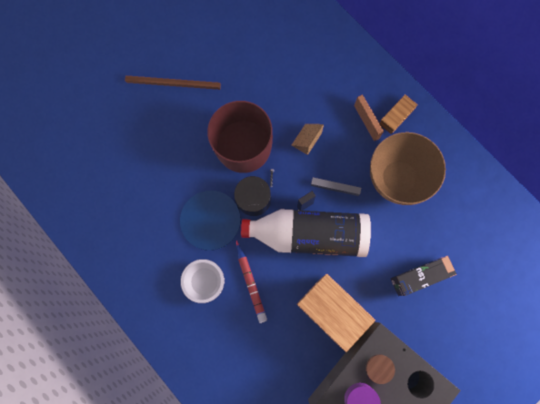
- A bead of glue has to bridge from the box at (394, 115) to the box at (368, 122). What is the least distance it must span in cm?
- 1.2 centimetres
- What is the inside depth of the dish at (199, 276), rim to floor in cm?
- 2.1 centimetres
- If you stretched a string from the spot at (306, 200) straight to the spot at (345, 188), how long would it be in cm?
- 9.0 centimetres
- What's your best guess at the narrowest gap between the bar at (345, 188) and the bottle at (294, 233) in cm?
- 4.1 centimetres
